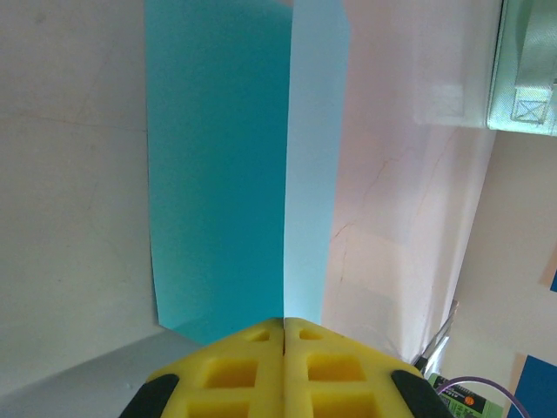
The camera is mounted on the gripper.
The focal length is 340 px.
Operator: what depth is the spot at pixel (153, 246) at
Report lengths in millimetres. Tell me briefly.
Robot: That's 99 millimeters.
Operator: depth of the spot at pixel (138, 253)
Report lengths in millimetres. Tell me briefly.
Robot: Maybe 97 millimeters.
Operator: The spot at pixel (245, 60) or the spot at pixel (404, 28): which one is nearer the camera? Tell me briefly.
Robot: The spot at pixel (245, 60) is the nearer one.
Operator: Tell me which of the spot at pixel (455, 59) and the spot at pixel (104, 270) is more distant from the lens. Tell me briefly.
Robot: It's the spot at pixel (455, 59).
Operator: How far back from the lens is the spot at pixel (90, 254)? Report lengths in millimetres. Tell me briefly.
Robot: The spot at pixel (90, 254) sits about 86 millimeters away.
